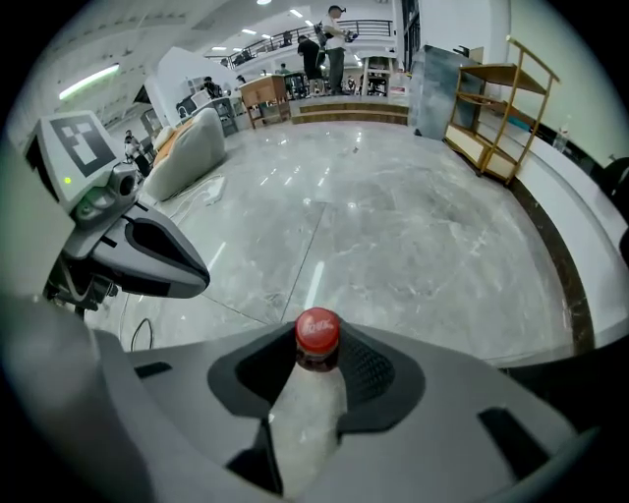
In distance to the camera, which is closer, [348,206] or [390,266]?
[390,266]

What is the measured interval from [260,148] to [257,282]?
4.133ft

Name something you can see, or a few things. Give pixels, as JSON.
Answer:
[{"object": "soda bottle", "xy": [306, 413]}]

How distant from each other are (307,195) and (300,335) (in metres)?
0.531

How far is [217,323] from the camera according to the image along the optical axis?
30.3 cm

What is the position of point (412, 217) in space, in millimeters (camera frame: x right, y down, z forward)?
(303, -110, 422)

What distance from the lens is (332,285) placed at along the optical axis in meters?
0.330

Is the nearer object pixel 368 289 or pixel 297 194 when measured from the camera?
pixel 368 289

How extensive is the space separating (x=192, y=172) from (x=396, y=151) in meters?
1.429

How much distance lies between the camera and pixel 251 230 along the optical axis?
47.1cm

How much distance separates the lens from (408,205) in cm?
45.5

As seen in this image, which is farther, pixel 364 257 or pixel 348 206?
pixel 348 206

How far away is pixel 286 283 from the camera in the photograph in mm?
347

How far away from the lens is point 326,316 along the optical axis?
10.0 cm

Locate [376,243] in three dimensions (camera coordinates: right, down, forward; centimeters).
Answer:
(15.9, -2.3, 38.2)

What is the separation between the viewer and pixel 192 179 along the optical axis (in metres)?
0.874

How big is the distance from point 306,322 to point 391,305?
25.8 cm

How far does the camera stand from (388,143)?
2.825ft
